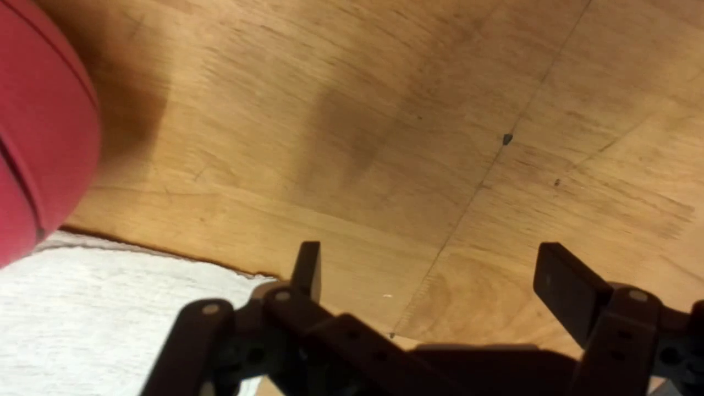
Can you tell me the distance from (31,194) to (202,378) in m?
0.102

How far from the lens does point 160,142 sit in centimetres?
20.3

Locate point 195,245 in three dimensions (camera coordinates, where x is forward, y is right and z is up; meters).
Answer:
(0.236, -0.093, -0.026)

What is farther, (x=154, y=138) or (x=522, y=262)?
(x=522, y=262)

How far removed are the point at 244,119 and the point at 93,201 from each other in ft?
0.319

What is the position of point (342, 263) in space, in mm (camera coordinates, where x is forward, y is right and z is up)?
(248, -7, -38)

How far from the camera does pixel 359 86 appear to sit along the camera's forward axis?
193mm

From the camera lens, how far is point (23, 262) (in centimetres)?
21.7

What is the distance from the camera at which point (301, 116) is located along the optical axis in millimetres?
200

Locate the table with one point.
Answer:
[275,65]

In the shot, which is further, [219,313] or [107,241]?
[107,241]

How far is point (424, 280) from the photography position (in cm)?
25.8

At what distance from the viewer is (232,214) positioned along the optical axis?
0.742ft

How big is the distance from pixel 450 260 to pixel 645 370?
0.169 meters

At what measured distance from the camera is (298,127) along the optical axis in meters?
0.202

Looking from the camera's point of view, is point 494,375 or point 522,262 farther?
point 522,262

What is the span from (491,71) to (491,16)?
0.080 ft

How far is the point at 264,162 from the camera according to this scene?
0.211 metres
